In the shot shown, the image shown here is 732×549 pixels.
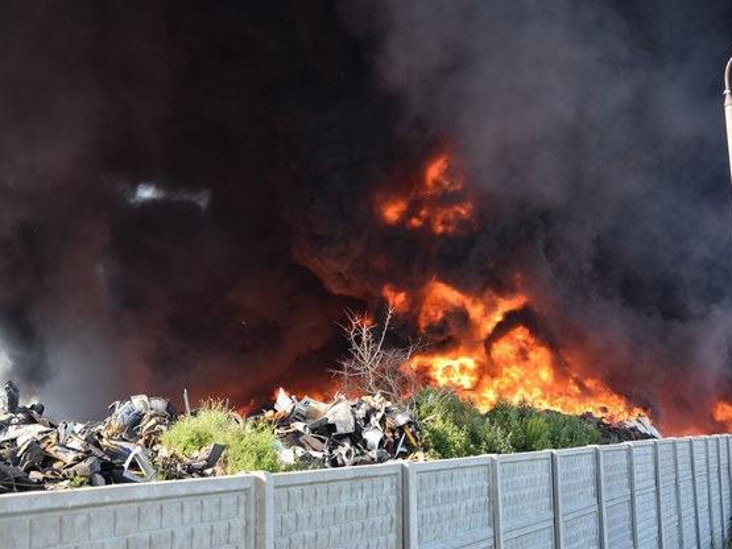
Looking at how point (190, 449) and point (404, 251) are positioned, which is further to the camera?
point (404, 251)

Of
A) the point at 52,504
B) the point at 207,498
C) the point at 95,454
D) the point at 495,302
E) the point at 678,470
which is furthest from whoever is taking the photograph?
the point at 495,302

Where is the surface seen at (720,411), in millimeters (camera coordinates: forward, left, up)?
(45124, -19483, -7496)

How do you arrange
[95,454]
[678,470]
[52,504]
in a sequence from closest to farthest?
[52,504] → [95,454] → [678,470]

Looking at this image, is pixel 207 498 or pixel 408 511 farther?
pixel 408 511

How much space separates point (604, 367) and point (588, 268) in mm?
6349

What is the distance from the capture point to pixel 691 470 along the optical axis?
16.1 m

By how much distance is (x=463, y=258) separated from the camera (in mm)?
45202

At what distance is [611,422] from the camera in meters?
25.8

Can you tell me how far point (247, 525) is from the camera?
464 cm

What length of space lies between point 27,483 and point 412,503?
4699mm

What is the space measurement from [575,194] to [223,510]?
45.6 metres

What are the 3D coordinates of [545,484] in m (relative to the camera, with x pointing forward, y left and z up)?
(9.24, -2.02, -2.36)

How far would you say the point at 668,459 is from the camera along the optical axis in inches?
576

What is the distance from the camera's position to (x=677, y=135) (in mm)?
49003

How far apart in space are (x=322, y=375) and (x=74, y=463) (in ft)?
127

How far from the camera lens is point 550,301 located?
45.0m

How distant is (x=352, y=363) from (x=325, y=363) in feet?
95.2

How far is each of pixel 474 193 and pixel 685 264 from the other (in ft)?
42.6

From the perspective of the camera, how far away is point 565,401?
38688 mm

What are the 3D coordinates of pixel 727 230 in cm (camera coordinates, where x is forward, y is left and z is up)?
(4806, -2114, 258)

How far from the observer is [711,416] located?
148ft

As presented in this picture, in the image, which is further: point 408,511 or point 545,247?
point 545,247
